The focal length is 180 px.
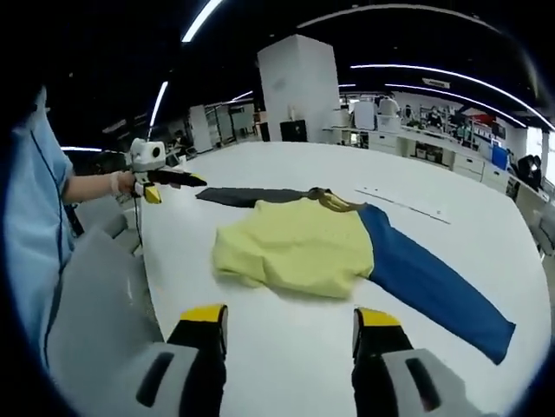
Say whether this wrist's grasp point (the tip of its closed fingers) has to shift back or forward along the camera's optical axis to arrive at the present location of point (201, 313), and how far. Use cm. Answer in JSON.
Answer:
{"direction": "back", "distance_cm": 4.1}

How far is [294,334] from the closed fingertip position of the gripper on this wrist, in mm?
105

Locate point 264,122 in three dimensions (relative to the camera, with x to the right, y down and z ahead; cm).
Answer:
(-43.1, -193.0, 311.3)

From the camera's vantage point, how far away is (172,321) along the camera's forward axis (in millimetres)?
209

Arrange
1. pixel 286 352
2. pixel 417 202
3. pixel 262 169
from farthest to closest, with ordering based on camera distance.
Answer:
1. pixel 262 169
2. pixel 417 202
3. pixel 286 352

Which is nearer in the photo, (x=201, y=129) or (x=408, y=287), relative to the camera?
(x=408, y=287)

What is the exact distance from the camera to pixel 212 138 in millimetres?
5614

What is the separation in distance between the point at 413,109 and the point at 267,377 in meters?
7.132

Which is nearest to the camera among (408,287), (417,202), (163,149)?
(408,287)

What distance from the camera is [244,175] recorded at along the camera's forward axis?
2.463 ft

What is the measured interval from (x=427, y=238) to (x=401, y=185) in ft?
0.930

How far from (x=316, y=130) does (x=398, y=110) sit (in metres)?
2.518

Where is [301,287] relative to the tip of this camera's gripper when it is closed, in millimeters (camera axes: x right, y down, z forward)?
(8, 31, 108)

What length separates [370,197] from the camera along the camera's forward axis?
18.26 inches

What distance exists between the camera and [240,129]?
574.7 centimetres

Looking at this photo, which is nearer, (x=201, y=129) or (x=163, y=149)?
(x=163, y=149)

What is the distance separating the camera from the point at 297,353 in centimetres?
17.3

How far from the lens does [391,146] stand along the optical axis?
1842mm

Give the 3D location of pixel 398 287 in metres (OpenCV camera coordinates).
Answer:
(0.165, 0.095, 0.224)

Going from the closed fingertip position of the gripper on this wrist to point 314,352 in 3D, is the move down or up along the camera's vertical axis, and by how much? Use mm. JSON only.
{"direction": "down", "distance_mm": 94}

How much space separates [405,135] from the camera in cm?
174.4

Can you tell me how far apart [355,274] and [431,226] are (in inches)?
9.90

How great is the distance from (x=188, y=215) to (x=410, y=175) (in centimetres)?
80.9

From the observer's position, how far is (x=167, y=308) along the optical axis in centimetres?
22.8

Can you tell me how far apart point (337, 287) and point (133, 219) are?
169.4cm

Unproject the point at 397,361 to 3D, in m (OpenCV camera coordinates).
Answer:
(0.043, 0.054, 0.046)

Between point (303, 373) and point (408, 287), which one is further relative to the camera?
point (408, 287)
